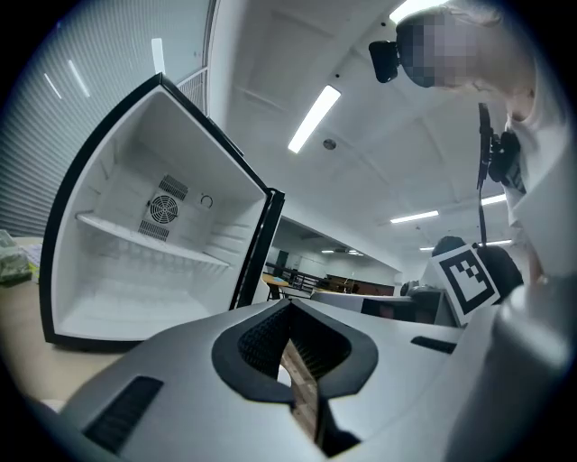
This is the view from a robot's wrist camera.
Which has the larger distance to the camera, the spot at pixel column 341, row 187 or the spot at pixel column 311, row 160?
The spot at pixel column 341, row 187.
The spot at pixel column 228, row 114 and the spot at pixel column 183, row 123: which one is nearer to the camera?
The spot at pixel column 183, row 123.
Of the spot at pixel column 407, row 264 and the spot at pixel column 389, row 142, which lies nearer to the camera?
The spot at pixel column 389, row 142.
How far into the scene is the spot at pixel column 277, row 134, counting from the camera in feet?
8.1 feet.
